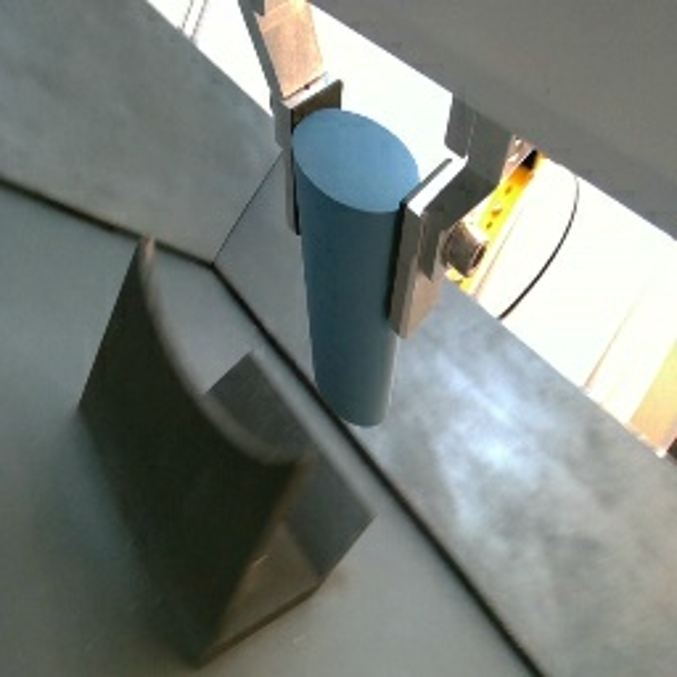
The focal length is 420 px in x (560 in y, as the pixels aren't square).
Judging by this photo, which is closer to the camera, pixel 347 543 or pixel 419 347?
pixel 347 543

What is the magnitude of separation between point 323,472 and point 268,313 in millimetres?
236

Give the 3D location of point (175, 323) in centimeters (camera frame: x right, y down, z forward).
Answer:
(-12.8, -1.1, 34.2)

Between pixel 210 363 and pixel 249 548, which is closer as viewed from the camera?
pixel 249 548

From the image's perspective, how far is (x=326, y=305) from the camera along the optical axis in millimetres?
139

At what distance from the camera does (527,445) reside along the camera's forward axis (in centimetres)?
37.1

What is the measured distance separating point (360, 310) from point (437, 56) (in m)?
0.07

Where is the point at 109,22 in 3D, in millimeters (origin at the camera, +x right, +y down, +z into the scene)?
(-218, -236, 404)

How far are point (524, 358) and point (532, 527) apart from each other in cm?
13.9

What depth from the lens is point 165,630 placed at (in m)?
0.15

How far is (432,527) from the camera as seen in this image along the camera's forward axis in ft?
1.10

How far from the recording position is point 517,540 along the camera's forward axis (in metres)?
0.33

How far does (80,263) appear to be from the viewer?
1.040 feet

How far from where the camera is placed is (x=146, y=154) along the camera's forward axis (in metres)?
0.43

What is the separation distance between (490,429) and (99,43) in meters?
0.46

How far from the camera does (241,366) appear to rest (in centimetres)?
28.1

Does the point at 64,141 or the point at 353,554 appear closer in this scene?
the point at 353,554

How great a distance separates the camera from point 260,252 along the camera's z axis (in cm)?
50.4

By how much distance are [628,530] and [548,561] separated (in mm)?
74

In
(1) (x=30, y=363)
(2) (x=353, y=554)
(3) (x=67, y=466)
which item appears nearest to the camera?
(3) (x=67, y=466)

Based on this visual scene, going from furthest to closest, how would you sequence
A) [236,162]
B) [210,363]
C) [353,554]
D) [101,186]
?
[236,162]
[101,186]
[210,363]
[353,554]

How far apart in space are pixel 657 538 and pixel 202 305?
0.42 meters

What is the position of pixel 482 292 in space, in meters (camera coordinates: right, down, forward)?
(0.203, -0.049, 0.551)
